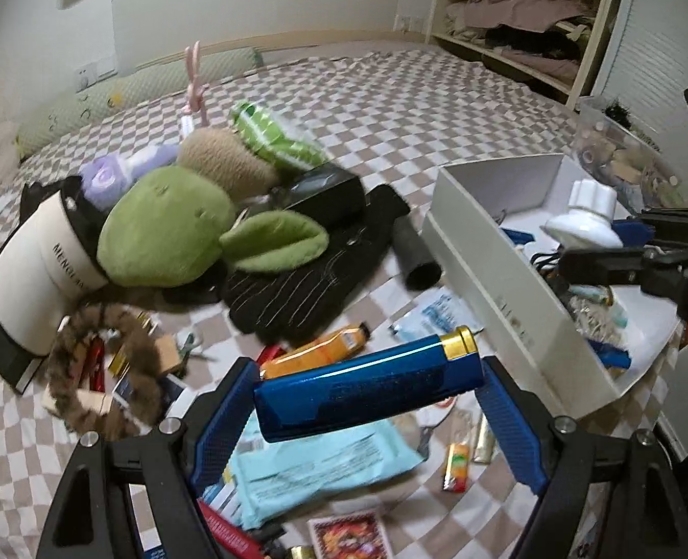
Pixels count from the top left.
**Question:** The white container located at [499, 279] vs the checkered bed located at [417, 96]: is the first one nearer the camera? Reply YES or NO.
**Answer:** YES

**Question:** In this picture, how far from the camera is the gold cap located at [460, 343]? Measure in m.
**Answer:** 0.104 m

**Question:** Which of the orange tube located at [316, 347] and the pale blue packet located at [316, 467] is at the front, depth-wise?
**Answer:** the pale blue packet

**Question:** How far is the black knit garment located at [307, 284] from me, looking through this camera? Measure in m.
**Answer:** 0.326 m

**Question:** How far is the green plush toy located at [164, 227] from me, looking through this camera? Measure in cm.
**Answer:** 28.3 cm

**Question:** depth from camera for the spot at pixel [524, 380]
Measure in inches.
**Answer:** 11.0 in

